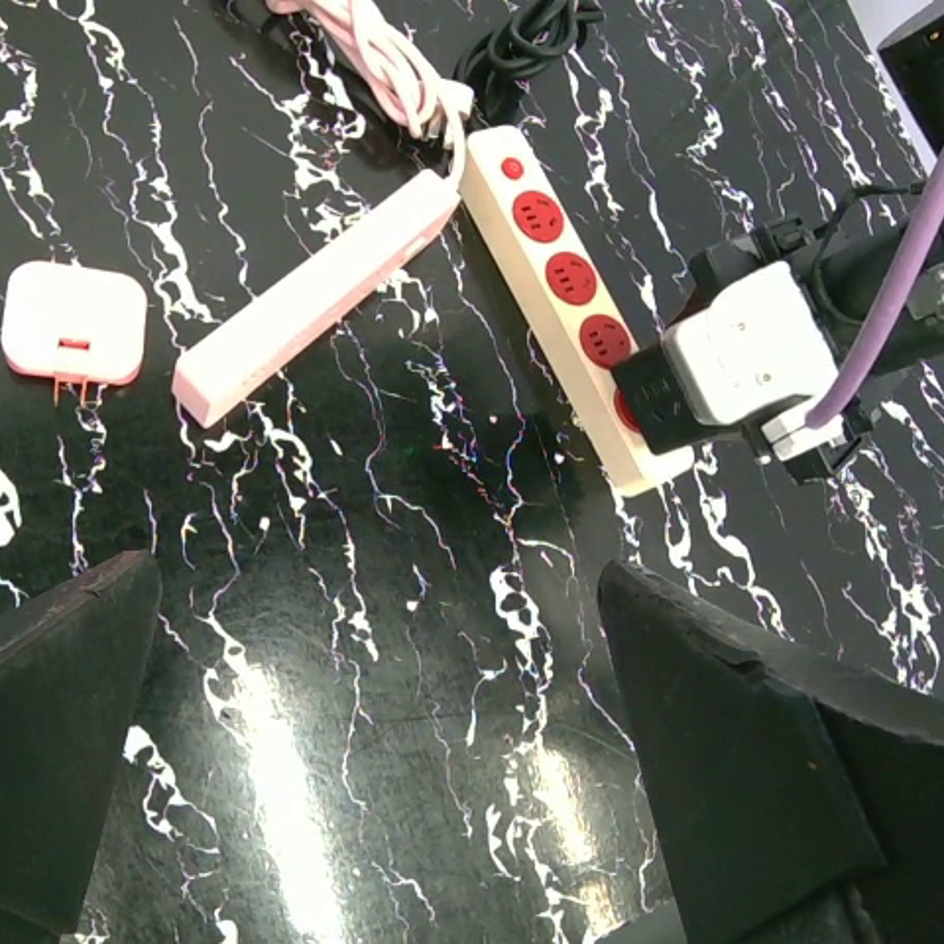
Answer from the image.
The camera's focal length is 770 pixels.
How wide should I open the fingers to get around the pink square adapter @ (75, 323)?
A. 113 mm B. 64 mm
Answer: B
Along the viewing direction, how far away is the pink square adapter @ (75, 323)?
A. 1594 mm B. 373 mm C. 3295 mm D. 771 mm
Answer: B
